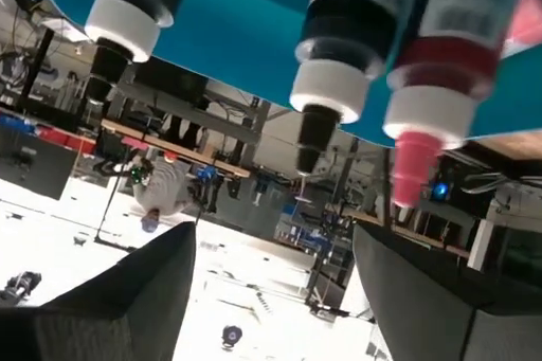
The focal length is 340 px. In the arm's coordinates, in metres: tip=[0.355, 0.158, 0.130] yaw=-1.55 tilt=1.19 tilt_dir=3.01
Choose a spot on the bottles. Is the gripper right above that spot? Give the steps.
Bottles: pixel (338, 53)
Spot straight below the gripper: (345, 47)
Error right in the picture ≈ -0.001 m
Error up in the picture ≈ -0.004 m
Picture right, in the arm's axes = (cos(yaw), sin(yaw)) = (cos(-1.55), sin(-1.55)) = (0.021, -1.000)
Picture up, in the arm's axes = (-sin(yaw), cos(yaw)) = (1.000, 0.021)
Move = error right × picture right + error up × picture up = -0.001 × (0.021, -1.000) + (-0.004) × (1.000, 0.021) = (-0.004, 0.001) m
Target = tip + move = (0.355, 0.158) + (-0.004, 0.001) = (0.351, 0.159) m
Distance to move = √((-0.004)² + 0.001²) = 0.004 m
Lined up (within 0.02 m)? 0.004 < 0.02, so yes
